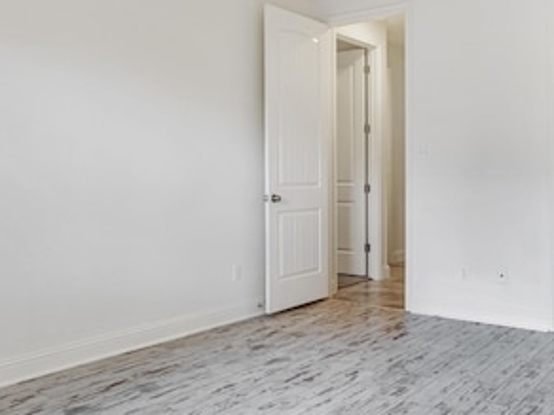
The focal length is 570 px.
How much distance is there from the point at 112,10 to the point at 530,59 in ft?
9.33

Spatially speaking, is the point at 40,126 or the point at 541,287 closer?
the point at 40,126

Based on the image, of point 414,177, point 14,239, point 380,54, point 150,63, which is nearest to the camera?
point 14,239

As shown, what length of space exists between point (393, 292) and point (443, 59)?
7.28 feet

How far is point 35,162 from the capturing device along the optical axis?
3.27m

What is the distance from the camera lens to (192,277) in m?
4.12

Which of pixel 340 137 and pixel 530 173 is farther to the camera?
pixel 340 137

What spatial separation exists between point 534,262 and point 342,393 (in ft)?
6.23

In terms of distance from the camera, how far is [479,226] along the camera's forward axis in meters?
4.17

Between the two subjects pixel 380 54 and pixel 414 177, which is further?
pixel 380 54

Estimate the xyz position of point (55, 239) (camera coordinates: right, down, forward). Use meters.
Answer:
(-1.25, 0.18, 3.38)

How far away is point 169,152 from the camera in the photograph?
155 inches

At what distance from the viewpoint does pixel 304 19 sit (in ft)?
15.5

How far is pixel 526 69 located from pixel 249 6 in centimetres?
217

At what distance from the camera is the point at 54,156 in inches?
132

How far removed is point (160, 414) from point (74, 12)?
2306 mm

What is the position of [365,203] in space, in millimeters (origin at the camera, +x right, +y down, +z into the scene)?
(976, -47, 6063)

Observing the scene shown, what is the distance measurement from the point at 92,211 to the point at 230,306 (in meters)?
1.35

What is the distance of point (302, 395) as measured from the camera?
2.90 metres

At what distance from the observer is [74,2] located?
11.2 feet

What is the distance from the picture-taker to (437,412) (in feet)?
8.63

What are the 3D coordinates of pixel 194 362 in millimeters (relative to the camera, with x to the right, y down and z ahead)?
(-473, 918, 3460)

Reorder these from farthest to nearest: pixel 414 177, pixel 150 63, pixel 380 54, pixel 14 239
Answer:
pixel 380 54, pixel 414 177, pixel 150 63, pixel 14 239
